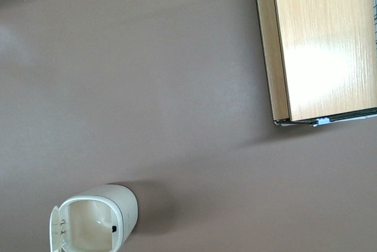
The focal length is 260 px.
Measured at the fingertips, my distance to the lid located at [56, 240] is 17.2 in.
